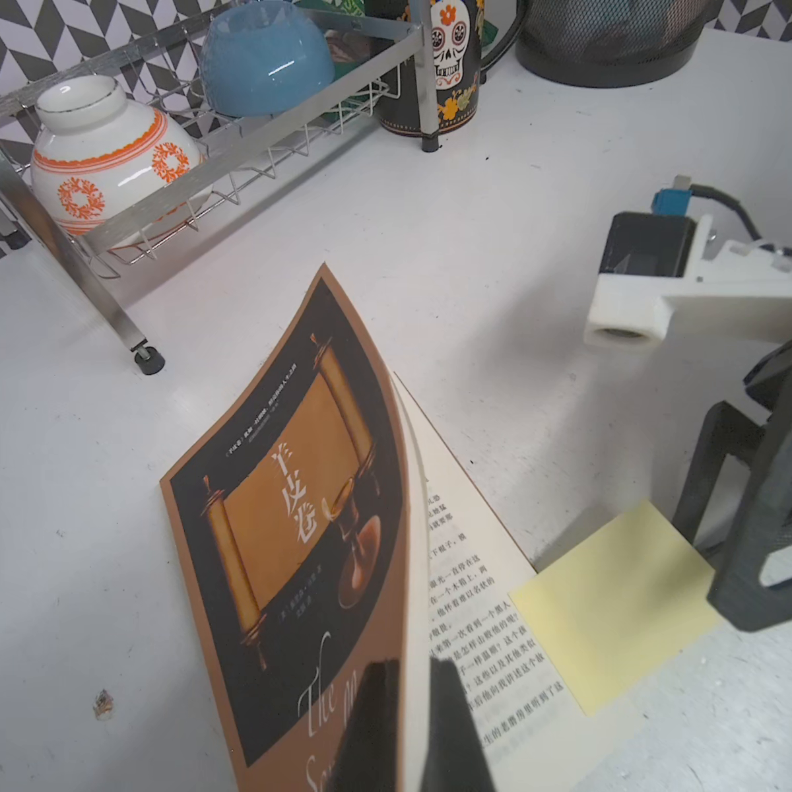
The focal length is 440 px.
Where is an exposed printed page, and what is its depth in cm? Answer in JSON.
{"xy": [544, 744], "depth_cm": 17.5}
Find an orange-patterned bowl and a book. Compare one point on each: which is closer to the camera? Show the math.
Orange-patterned bowl: at (113, 150), depth ≈ 26.7 cm
Book: at (354, 565), depth ≈ 15.6 cm
Compare the depths: 15.6 < 26.7
Closer to the camera: book
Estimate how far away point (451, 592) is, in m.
0.208
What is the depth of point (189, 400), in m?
0.291
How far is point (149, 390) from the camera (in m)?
0.300
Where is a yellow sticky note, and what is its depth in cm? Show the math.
Pixel: (614, 606)
Opposite edges: (548, 656), (695, 549)
Span in the image = √((695 - 548)² + (656 - 549)²) = 182 px
Physical span ≈ 8.1 cm
Depth = focal length · physical span / span in the image = 440 · 8.1 / 182 = 19.6 cm
